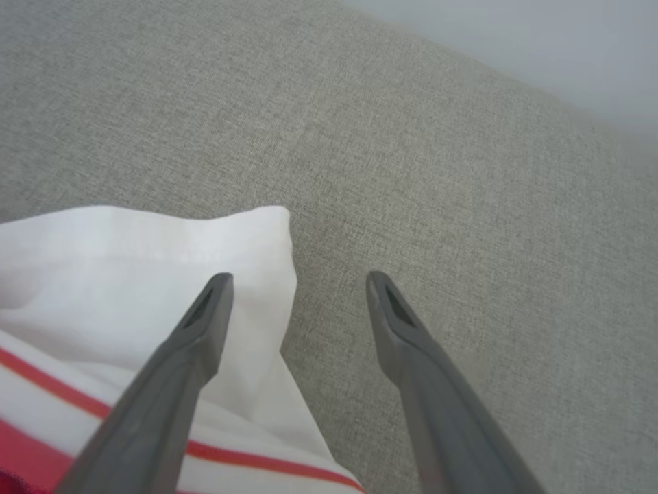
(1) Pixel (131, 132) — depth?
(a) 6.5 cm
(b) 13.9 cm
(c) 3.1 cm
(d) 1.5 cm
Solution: b
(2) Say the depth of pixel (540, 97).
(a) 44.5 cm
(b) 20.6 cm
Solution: b
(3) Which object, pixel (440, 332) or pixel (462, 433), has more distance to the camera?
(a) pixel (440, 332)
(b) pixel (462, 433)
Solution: a
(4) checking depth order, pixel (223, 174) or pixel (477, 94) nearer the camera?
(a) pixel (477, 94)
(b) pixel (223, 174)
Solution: b
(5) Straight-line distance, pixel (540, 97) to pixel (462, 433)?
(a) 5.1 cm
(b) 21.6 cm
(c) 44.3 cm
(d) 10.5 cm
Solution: b
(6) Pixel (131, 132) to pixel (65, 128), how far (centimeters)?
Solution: 2.7 cm
